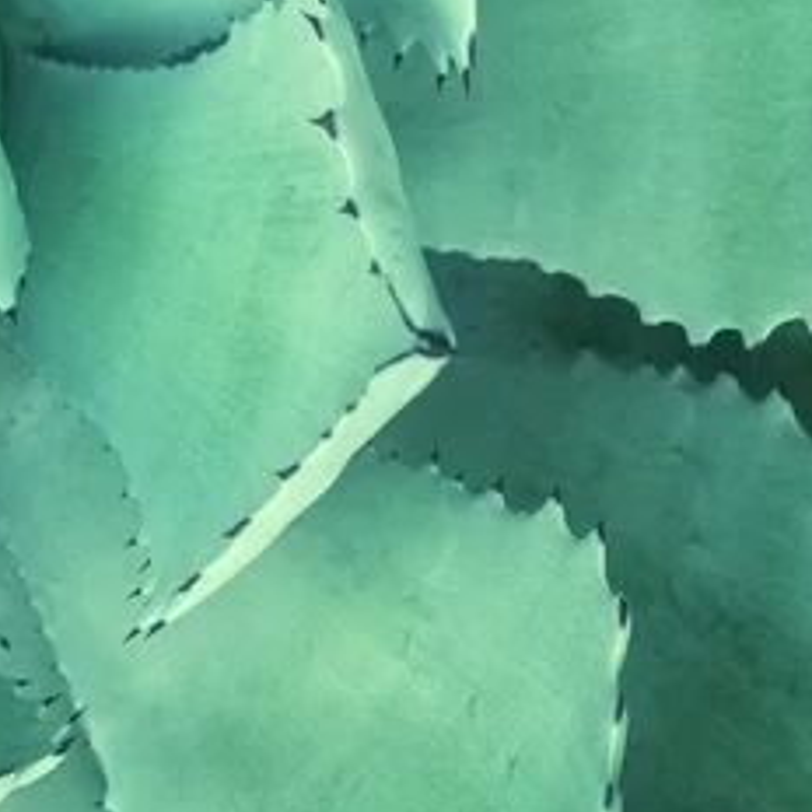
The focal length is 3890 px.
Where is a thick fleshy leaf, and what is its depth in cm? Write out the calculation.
Pixel: (222, 274)
Edges: (208, 57), (243, 561)
Apparent size = √((243 − 208)² + (561 − 57)²) = 505 px
Actual size ≈ 9.6 cm
Distance = focal length × actual size / apparent size = 3890 × 9.6 / 505 = 73.9 cm
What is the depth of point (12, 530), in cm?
80.8
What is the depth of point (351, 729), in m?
0.767
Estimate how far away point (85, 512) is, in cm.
80.3
